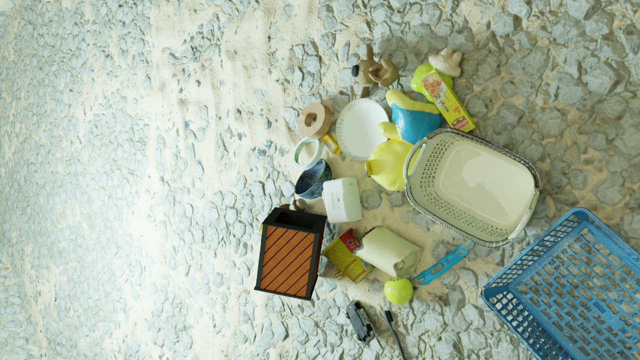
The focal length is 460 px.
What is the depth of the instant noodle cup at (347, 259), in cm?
111.4
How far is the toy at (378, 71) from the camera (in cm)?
105.4
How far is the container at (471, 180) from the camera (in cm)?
90.2
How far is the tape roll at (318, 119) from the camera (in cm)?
118.2
